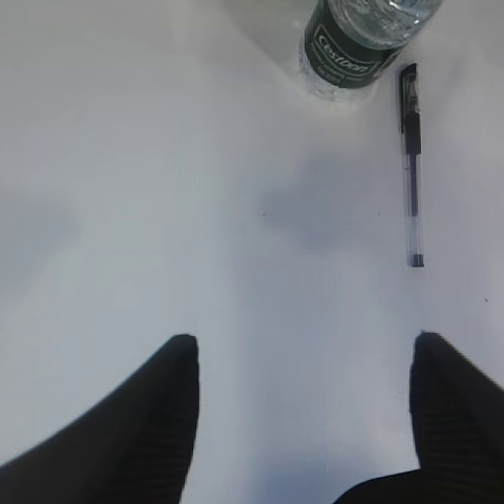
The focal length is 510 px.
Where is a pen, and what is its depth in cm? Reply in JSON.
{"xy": [408, 105], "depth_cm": 38.3}
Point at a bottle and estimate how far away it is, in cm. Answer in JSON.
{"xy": [353, 39], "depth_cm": 29.4}
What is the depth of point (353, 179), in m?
0.370
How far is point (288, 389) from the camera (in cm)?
34.1
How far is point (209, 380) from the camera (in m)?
0.331
